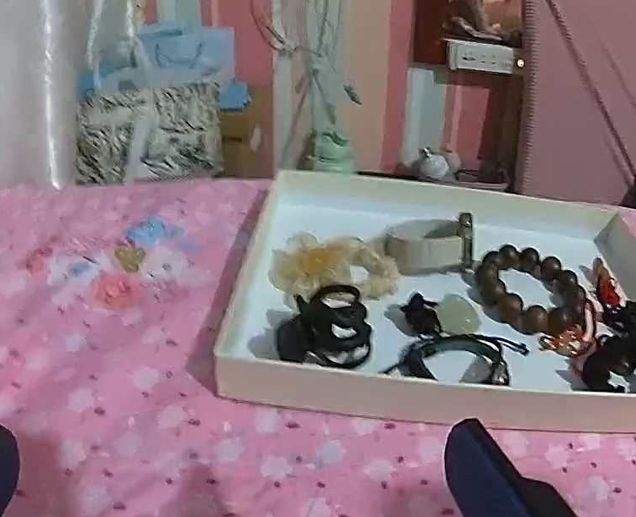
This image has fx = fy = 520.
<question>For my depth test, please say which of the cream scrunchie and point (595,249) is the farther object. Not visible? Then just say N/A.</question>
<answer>Given the cream scrunchie and point (595,249), the farther one from the lens is point (595,249).</answer>
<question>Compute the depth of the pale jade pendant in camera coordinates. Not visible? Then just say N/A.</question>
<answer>The distance between the camera and the pale jade pendant comes out to 13.2in.</answer>
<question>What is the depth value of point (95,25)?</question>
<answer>The camera is separated from point (95,25) by 36.9in.</answer>
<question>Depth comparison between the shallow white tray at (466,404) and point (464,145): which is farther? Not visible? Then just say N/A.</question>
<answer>Of the shallow white tray at (466,404) and point (464,145), the one sitting further away is point (464,145).</answer>
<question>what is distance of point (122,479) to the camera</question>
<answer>Looking through the camera, point (122,479) is about 8.7in away.</answer>
